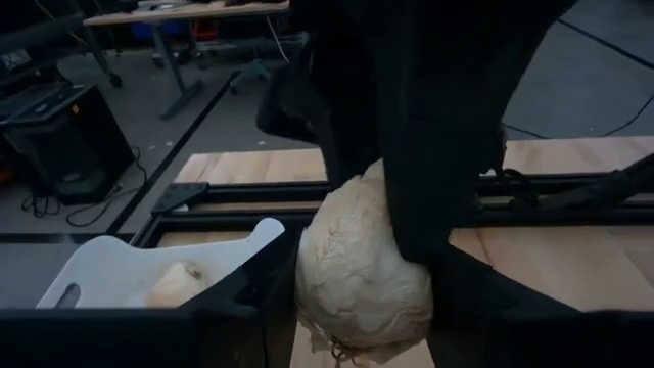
[request] Could you check which is nearer to the camera, the spot at pixel (372, 239) or the spot at pixel (546, 217)?
[reply] spot at pixel (372, 239)
[request] For this image, determine the depth of the spot at pixel (262, 15). Measure in metres.
[reply] 2.83
[request] Let me know the depth of the spot at pixel (255, 105). Measure in metres.
[reply] 2.75
[request] 1.6 metres — is the spot at pixel (194, 122) closer than that to the camera? (yes/no)
[reply] No.
[request] Estimate the distance from the camera to the spot at pixel (415, 163). Measure in metres.
[reply] 0.08
